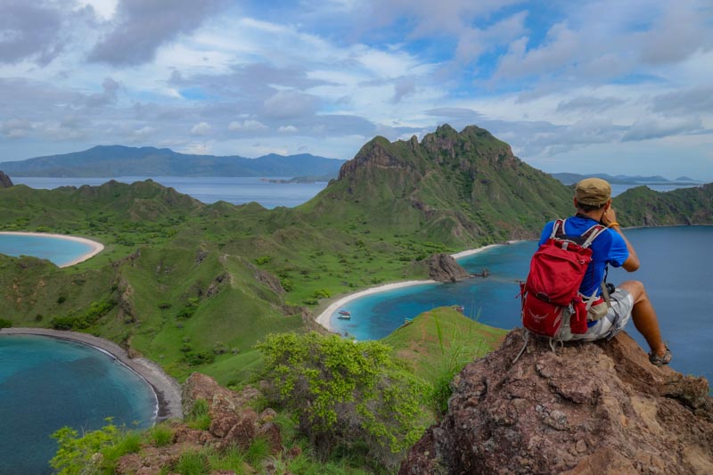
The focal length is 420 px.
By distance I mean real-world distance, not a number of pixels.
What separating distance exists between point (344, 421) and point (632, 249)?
53.3ft

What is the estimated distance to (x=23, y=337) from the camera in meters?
78.2

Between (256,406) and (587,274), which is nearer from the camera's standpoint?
(587,274)

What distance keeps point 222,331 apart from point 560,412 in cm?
7003

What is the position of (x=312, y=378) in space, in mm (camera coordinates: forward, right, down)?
(19766, -2081, 6643)

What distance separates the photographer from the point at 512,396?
561 centimetres

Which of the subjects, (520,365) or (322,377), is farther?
(322,377)

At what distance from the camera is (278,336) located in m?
23.5

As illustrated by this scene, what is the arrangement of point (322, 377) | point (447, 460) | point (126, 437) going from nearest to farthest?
point (447, 460), point (126, 437), point (322, 377)

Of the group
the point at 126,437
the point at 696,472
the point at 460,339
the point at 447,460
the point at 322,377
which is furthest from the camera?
the point at 322,377

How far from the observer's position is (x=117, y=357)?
2685 inches

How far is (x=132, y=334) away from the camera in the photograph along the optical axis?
7325cm

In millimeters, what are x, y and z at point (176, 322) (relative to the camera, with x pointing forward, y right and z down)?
(75375, -32308, 15232)

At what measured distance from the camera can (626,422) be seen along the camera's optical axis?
5.21 m

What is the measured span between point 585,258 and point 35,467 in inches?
2206

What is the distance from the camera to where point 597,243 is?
5707 millimetres

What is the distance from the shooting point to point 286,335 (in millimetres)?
23297

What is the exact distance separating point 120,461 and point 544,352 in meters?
9.83

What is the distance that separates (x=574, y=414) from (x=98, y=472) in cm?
1010

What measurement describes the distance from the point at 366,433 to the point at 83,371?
6244cm

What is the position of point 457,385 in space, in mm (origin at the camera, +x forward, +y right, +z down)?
(6840, 1651, 2415)

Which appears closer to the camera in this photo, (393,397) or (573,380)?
(573,380)

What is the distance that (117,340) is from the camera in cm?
7344
